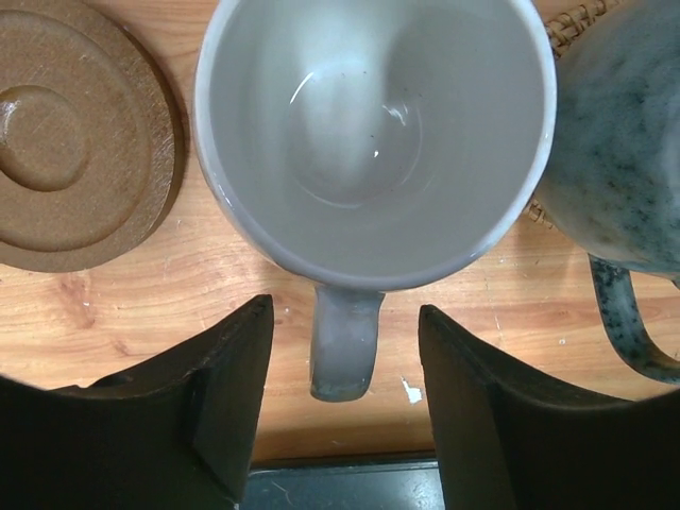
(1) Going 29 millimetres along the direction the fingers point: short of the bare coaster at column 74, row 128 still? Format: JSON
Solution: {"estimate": true}
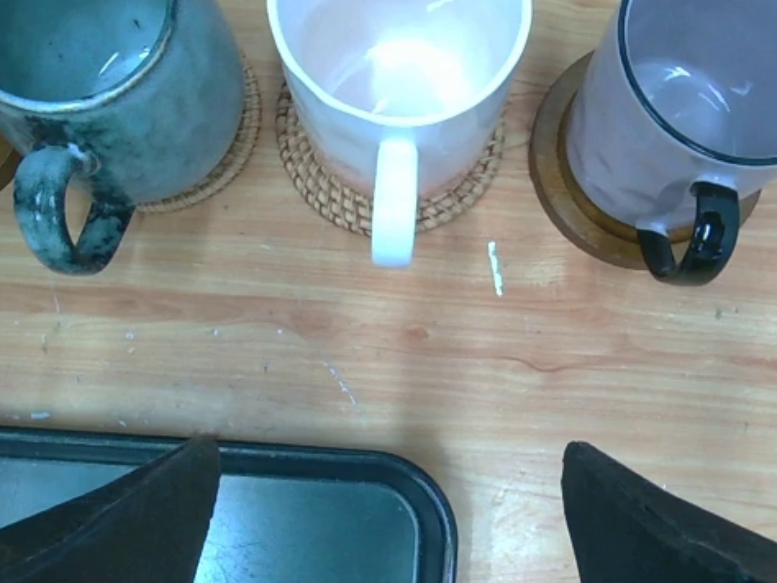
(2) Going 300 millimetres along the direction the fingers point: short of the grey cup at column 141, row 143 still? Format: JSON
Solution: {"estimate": false}
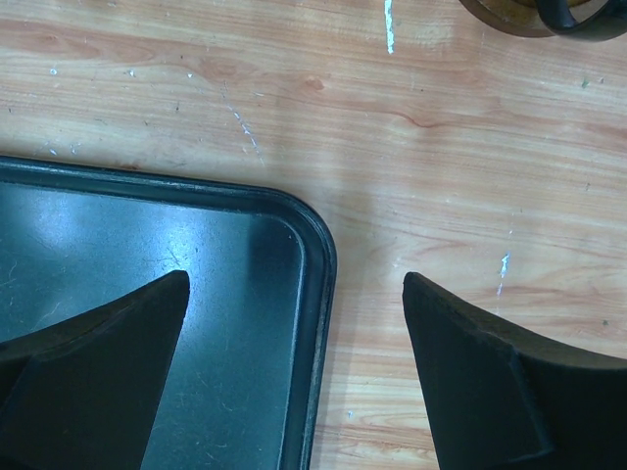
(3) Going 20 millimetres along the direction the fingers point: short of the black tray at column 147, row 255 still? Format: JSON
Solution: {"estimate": true}
